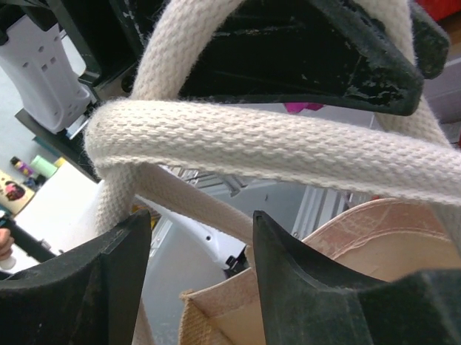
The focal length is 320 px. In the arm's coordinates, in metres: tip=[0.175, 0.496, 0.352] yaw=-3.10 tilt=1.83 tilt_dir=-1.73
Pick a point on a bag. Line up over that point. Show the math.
Bag: pixel (149, 131)
Spot straight below the gripper: (200, 216)
Error right in the image: about 0.031 m (measured parallel to the ground, though from here the point appears left of the landing spot)
Error up in the image: about -0.049 m (measured parallel to the ground, though from here the point appears above the landing spot)
Image right, in the arm's axes = (cos(yaw), sin(yaw)) = (cos(-3.10), sin(-3.10)) = (-0.999, -0.042)
Image up, in the arm's axes = (-sin(yaw), cos(yaw)) = (0.042, -0.999)
Move = error right * image right + error up * image up = 0.031 * (-0.999, -0.042) + (-0.049) * (0.042, -0.999) = (-0.033, 0.048) m
Goal = tip + move = (0.175, 0.496) + (-0.033, 0.048) = (0.142, 0.544) m
Length of the move = sqrt((-0.033)^2 + 0.048^2) = 0.058 m
Lined up before the move (within 0.02 m)? 0.058 >= 0.02, so no
